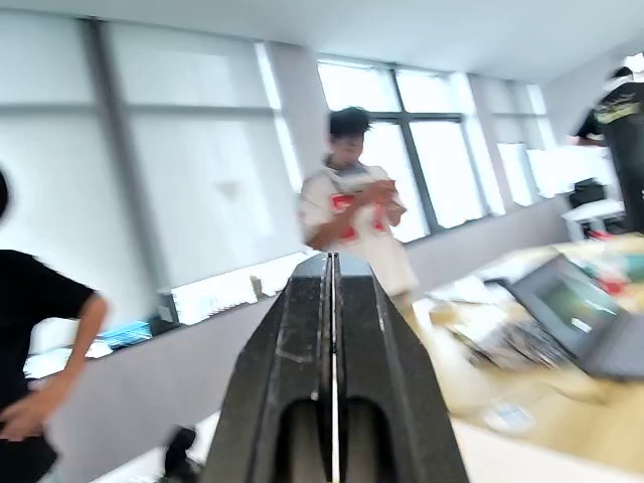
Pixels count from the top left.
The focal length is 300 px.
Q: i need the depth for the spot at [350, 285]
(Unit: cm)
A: 7.3 cm
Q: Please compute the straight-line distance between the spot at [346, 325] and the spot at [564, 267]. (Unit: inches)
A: 37.9 in
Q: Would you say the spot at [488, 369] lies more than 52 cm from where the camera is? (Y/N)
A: Y
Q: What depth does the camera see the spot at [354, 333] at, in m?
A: 0.062 m
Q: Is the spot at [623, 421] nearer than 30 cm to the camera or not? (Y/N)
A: N
